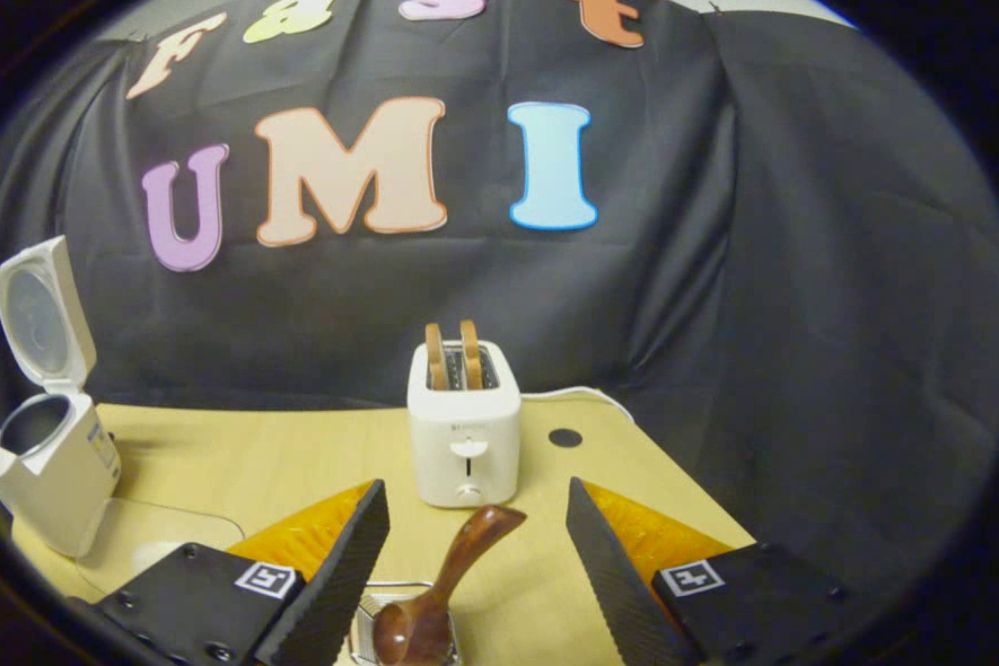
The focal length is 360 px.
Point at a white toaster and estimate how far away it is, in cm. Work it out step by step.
Location: (463, 428)
Endpoints: (409, 417), (520, 417)
Apparent size = 520 − 409 = 111 px
Real size ≈ 11.4 cm
Depth = focal length × real size ÷ apparent size = 360 × 11.4 ÷ 111 = 37.0 cm
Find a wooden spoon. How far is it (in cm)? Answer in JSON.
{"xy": [439, 592], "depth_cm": 18.8}
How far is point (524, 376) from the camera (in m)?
0.715
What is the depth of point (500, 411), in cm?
35.9
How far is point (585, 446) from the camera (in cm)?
52.8
